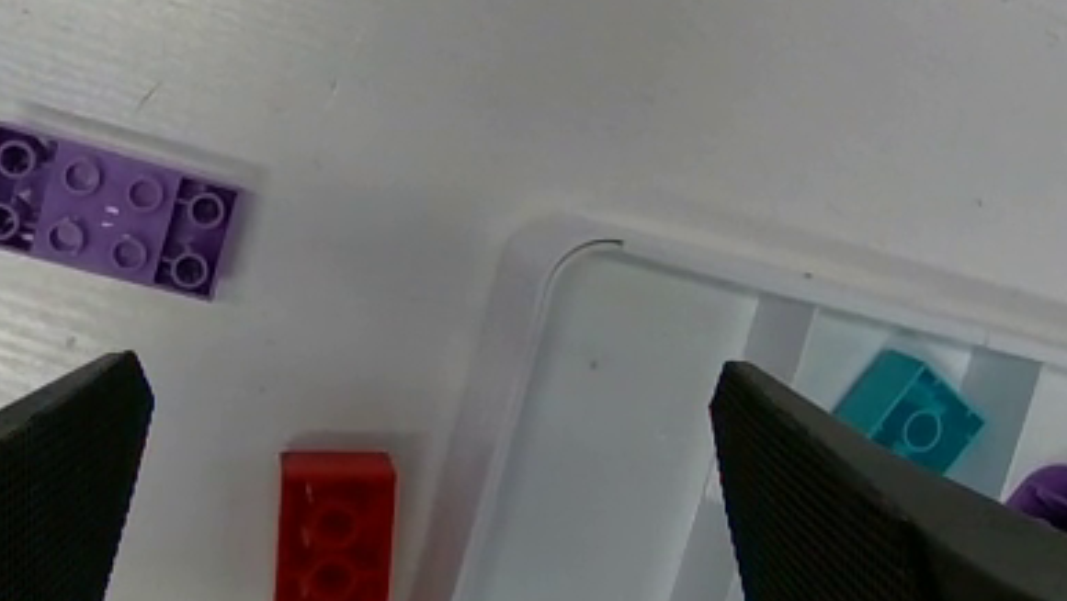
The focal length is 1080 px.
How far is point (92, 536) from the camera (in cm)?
13.0
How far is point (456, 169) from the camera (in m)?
0.31
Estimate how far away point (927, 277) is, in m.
0.35
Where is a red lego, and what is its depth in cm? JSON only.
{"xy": [340, 494], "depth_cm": 29.8}
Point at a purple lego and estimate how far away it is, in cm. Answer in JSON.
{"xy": [81, 205], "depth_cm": 27.4}
